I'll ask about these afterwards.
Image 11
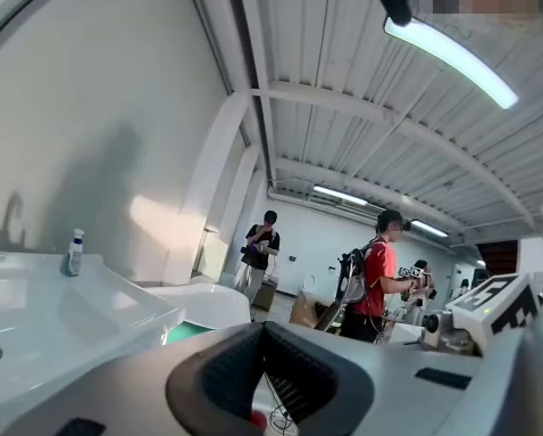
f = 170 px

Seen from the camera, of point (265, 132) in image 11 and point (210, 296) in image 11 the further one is point (265, 132) in image 11.
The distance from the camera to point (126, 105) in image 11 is 0.62 m.
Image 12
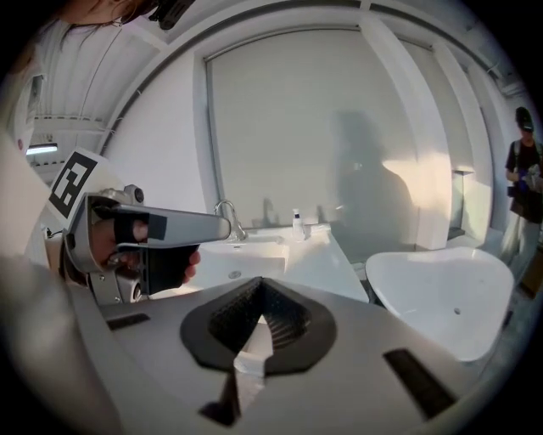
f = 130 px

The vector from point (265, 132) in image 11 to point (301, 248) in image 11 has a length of 2.47 m.
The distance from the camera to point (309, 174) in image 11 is 3.14 m.
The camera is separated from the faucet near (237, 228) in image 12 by 0.70 m.
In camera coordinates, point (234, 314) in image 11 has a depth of 1.02 m.
